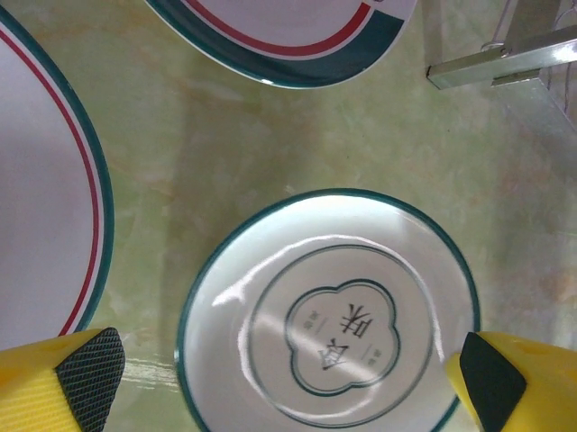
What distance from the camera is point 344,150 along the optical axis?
0.236 meters

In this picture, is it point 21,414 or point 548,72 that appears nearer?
point 21,414

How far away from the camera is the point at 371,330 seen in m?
0.225

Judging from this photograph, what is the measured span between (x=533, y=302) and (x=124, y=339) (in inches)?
16.89

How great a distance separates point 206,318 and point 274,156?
9.9 cm

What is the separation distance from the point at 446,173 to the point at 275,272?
18.1cm

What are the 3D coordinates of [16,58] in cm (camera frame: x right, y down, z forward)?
(-9.9, -5.7, 12.8)

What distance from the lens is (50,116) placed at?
13.7 centimetres

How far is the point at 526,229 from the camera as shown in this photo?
37.4 cm

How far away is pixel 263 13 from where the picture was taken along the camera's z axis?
0.618ft

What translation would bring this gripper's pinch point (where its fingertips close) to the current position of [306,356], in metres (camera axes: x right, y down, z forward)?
(0.010, 0.057, 0.120)

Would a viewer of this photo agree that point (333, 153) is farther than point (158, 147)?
Yes

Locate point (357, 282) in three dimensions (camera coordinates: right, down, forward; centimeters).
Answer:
(4.2, 4.1, 21.7)

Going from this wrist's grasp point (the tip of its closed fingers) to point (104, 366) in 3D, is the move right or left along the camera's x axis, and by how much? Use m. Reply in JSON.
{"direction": "left", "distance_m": 0.049}

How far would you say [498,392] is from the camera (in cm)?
8.4

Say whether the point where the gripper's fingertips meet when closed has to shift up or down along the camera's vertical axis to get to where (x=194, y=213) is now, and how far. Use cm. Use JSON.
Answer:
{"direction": "up", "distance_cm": 3.1}

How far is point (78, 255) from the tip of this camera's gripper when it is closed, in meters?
0.108

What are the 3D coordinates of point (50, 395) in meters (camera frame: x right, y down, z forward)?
(-0.049, 0.037, 0.072)

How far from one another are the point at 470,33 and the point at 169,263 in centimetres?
29.4

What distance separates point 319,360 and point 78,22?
21.6 cm

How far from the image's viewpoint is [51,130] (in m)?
0.139

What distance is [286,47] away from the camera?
0.192 meters

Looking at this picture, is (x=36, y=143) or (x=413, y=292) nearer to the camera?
(x=36, y=143)

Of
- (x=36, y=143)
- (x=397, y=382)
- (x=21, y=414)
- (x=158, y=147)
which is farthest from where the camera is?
(x=397, y=382)

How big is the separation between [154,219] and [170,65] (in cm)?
7.7

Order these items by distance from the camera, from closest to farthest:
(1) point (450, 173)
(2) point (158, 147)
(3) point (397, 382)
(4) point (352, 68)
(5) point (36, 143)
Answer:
(5) point (36, 143)
(2) point (158, 147)
(4) point (352, 68)
(3) point (397, 382)
(1) point (450, 173)

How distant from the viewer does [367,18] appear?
0.216m
